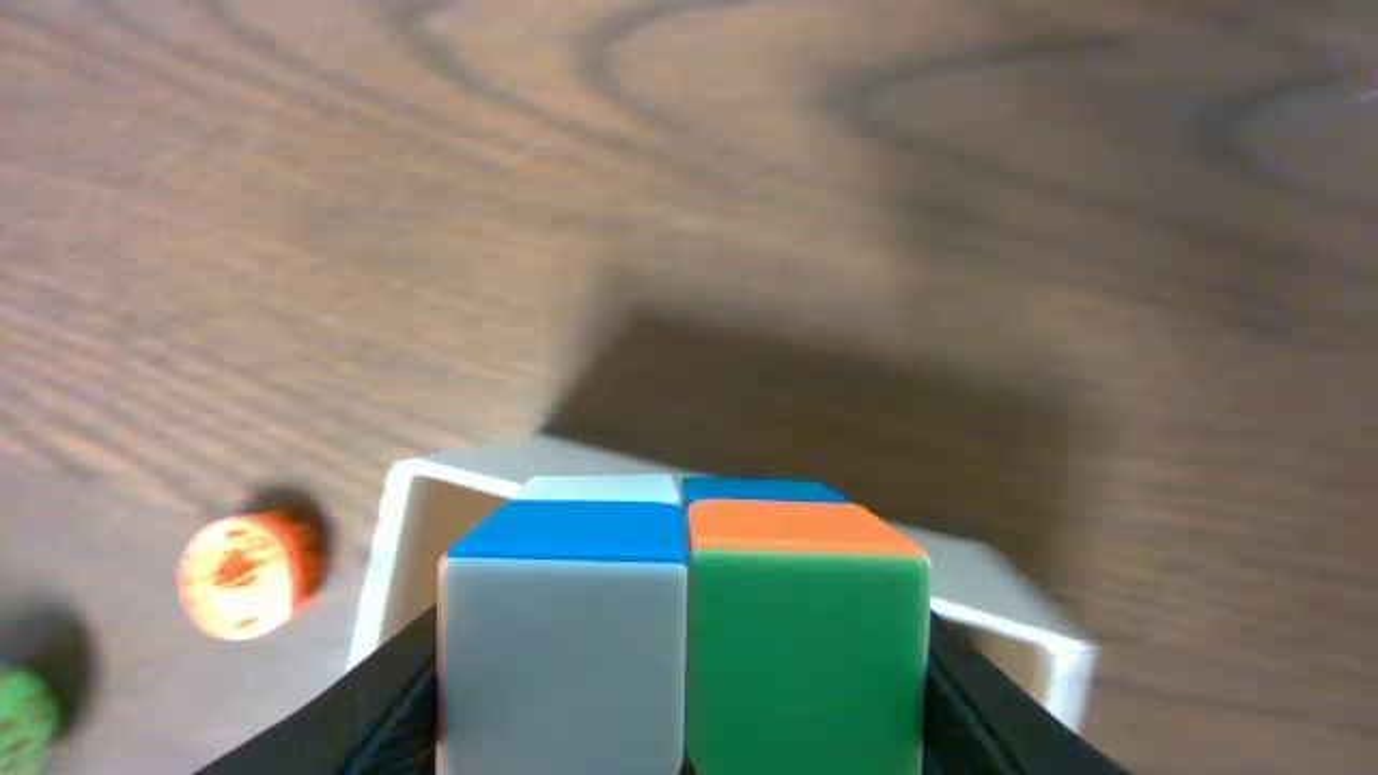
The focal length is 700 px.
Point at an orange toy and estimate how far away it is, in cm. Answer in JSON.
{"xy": [250, 562], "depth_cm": 29.7}
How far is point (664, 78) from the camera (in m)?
0.287
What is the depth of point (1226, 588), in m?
0.252
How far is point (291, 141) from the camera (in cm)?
31.8
